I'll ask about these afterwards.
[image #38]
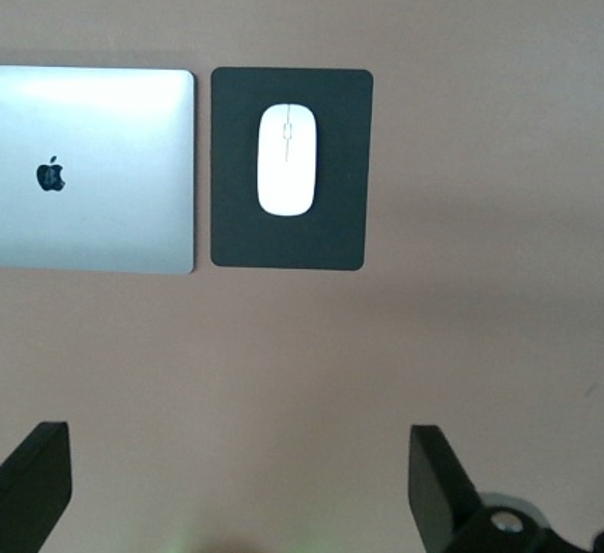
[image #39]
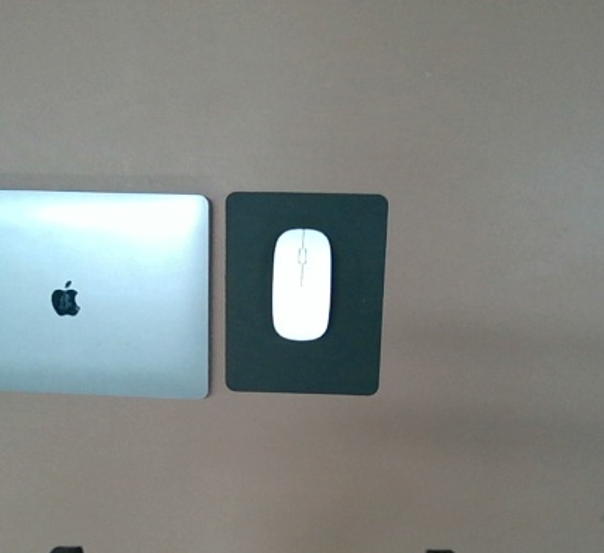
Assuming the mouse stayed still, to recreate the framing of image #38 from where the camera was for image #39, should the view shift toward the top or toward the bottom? toward the bottom
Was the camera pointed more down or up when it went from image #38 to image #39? up
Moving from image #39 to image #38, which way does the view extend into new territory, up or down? down
